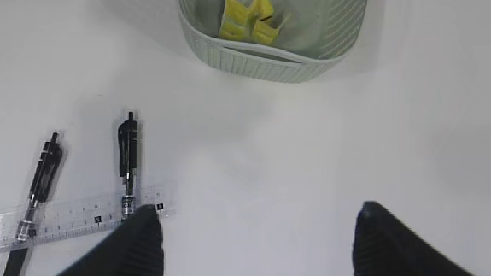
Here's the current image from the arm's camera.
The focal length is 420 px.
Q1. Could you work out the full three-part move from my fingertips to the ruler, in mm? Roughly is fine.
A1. left 149, down 137, forward 185

